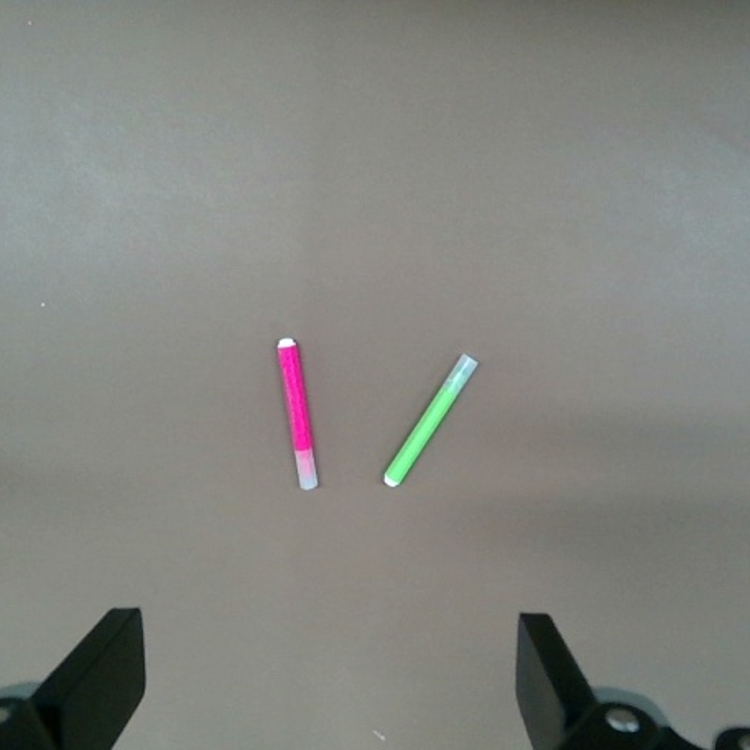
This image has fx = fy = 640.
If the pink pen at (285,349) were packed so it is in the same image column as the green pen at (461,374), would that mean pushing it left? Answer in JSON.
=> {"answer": "no"}
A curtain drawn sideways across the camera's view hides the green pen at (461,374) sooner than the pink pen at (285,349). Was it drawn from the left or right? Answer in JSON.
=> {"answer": "right"}
